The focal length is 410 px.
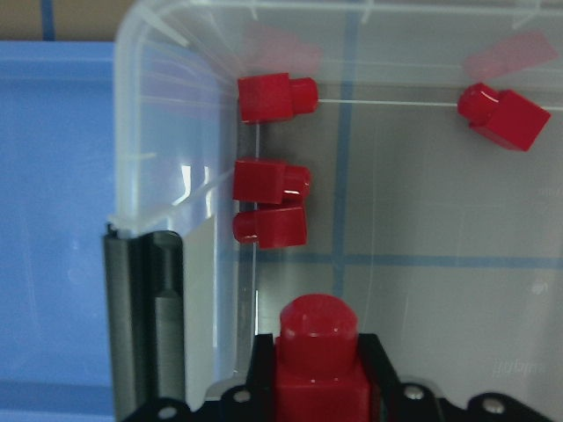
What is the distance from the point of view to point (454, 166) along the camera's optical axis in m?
0.34

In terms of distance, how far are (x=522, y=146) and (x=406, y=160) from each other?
0.08 meters

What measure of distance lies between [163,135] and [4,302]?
0.977 feet

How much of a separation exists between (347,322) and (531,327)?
0.32 m

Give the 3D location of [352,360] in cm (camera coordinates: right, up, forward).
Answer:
(2.2, -4.8, 13.3)

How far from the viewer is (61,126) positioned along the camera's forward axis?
13.41 inches

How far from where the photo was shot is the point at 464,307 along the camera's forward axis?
0.36 meters

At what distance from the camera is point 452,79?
30.2 cm

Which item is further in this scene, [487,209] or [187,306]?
[487,209]

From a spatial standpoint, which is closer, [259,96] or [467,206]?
[259,96]

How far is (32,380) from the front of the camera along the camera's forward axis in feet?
1.30

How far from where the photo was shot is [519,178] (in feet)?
1.10

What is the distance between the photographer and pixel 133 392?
0.617 ft

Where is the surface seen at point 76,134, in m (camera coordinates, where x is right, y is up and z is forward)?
(-0.173, 0.066, 0.342)

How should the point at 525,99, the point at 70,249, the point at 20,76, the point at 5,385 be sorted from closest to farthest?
the point at 525,99 < the point at 20,76 < the point at 70,249 < the point at 5,385

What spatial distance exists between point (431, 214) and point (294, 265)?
0.410 ft

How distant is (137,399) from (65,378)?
0.26m

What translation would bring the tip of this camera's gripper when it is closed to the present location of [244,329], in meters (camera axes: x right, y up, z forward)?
(-0.048, -0.050, 0.215)

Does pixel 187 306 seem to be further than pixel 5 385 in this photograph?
No

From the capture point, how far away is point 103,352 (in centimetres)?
38.7

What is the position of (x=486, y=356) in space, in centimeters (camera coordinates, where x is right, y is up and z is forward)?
(18.6, -13.2, 37.4)

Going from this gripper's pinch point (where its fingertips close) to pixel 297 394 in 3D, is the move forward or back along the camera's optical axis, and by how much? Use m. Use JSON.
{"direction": "back", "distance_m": 0.044}

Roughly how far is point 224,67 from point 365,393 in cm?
22.4

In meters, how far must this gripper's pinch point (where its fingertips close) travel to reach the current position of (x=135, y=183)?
0.10

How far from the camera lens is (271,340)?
0.475 feet

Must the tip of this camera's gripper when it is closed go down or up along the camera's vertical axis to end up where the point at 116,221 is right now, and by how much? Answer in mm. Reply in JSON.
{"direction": "up", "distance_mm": 53}

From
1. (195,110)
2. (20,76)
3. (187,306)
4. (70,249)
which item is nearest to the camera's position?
(187,306)
